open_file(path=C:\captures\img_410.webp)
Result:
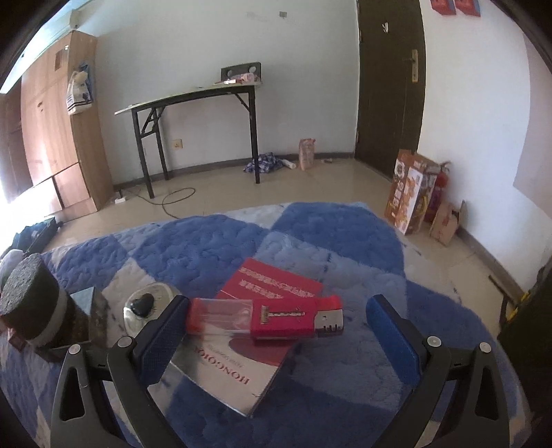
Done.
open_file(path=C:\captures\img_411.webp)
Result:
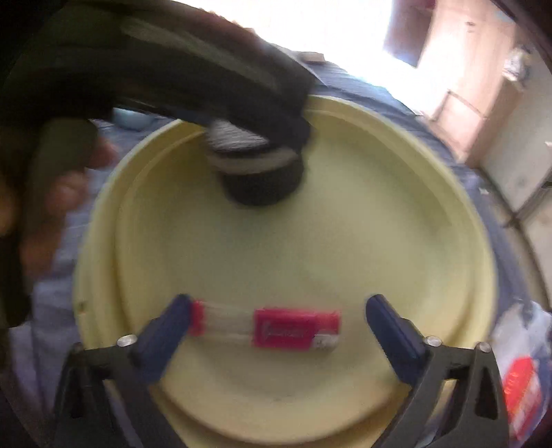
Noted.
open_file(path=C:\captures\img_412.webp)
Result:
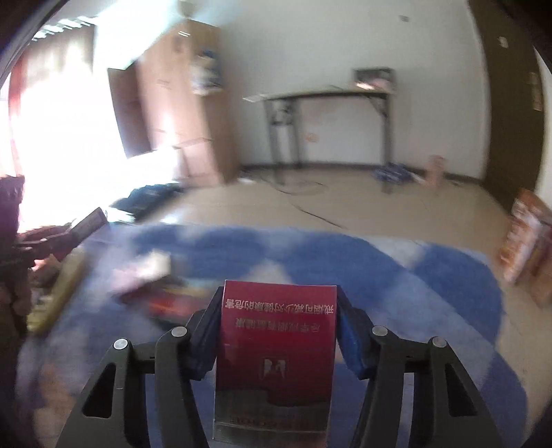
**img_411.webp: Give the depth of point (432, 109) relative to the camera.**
46.8 inches

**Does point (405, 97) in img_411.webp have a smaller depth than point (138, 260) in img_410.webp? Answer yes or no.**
no

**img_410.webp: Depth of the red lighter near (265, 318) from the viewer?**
4.1 inches

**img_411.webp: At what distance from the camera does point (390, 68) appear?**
56.5 inches

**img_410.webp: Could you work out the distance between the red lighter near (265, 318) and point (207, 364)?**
1.6 inches

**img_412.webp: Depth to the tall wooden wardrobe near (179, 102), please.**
59.7 inches

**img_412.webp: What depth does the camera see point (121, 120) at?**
69.0 inches

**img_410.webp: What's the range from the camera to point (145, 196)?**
59.5 inches

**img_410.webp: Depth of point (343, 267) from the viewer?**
6.7 inches

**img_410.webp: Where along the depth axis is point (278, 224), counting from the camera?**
8.6 inches

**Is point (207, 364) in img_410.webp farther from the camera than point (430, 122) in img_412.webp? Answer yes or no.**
no

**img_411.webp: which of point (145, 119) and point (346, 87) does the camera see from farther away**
point (346, 87)

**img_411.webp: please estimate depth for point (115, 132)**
12.3 inches

